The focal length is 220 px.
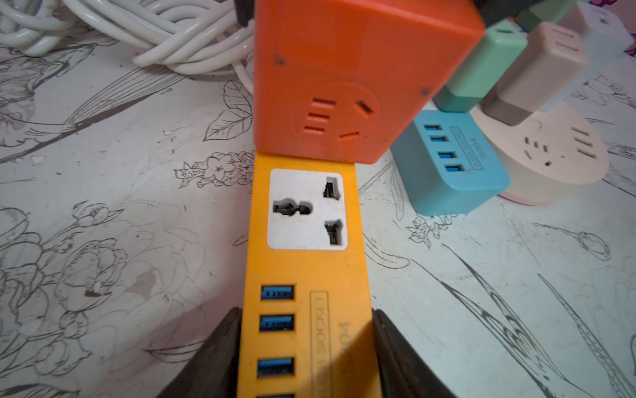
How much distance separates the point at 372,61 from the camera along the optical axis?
2.39 inches

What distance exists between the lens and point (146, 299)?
10.4cm

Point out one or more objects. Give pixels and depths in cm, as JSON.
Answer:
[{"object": "floral counter", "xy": [120, 241], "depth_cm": 11.4}, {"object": "yellow power strip", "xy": [306, 262], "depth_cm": 8.3}]

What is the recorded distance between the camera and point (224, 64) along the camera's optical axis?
16.1cm

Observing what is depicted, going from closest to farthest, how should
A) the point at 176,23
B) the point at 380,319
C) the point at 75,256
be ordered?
the point at 380,319 < the point at 75,256 < the point at 176,23

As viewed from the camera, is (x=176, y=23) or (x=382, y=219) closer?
(x=382, y=219)

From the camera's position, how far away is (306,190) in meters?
0.093

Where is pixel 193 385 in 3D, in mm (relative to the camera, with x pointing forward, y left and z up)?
(63, 32, -51)

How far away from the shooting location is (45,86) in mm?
153

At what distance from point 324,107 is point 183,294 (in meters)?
0.102

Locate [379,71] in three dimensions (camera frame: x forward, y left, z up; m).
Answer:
(0.063, -0.020, 0.033)

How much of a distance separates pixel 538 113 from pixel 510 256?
0.107 metres

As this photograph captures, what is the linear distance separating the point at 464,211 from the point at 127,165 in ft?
0.706

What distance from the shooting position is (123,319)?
9.9 cm

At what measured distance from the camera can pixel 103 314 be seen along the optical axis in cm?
9.9

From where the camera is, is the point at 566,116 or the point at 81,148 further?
the point at 566,116

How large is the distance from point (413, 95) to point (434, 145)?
0.078 m

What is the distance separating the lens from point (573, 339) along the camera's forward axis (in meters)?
0.123
